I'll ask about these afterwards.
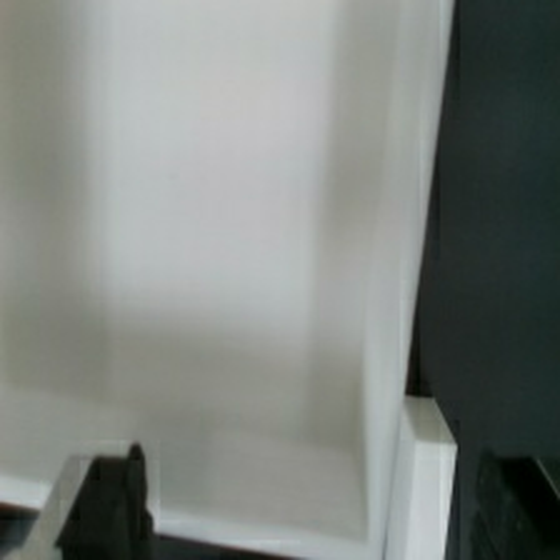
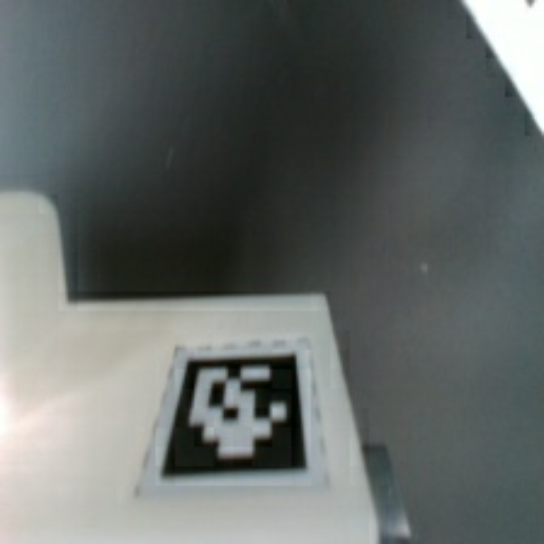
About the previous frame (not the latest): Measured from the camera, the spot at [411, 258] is 212 millimetres away.
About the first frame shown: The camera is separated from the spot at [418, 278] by 214 millimetres.
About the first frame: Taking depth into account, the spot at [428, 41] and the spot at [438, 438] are 112 millimetres apart.
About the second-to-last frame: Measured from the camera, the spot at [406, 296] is 215 millimetres away.
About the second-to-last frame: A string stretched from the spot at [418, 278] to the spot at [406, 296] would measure 8 millimetres.
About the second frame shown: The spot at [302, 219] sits 121 millimetres from the camera.
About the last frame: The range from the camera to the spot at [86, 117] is 110 millimetres.
